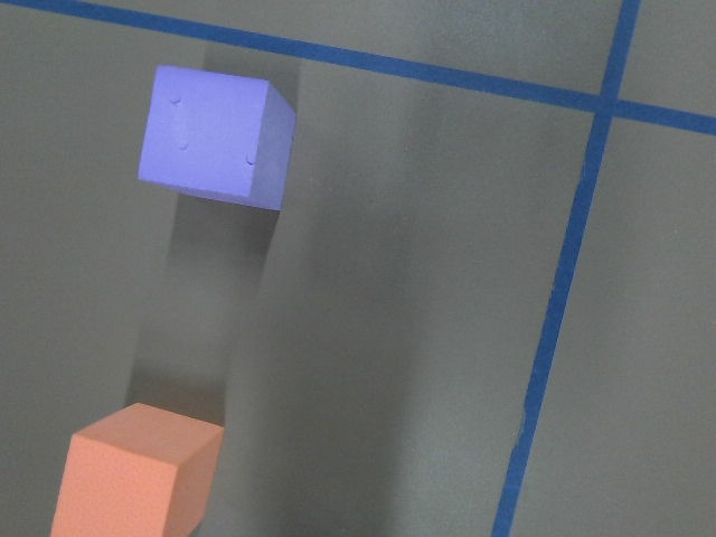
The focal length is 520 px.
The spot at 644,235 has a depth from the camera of 298 millimetres.
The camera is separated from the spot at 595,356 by 301 millimetres.
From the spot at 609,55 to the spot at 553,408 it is 209 millimetres.
